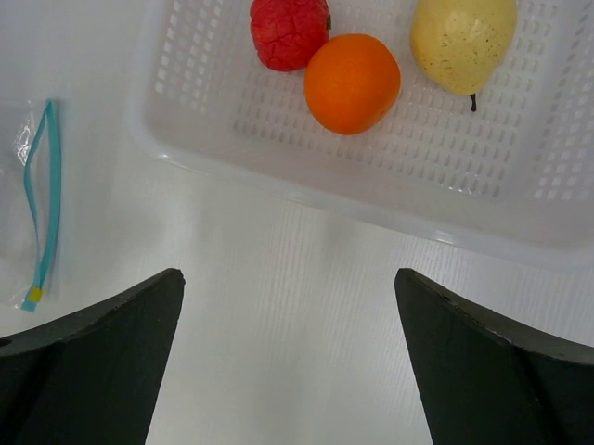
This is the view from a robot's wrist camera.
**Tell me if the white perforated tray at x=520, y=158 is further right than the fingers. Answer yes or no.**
yes

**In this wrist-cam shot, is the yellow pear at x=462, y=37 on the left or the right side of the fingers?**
right

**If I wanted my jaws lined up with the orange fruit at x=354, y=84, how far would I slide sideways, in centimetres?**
right 4.6 cm

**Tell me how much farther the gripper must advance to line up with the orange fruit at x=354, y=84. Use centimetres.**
17.0 cm

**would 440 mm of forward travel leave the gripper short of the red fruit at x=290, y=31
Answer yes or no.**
no

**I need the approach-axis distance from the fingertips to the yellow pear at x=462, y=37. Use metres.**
0.188 m

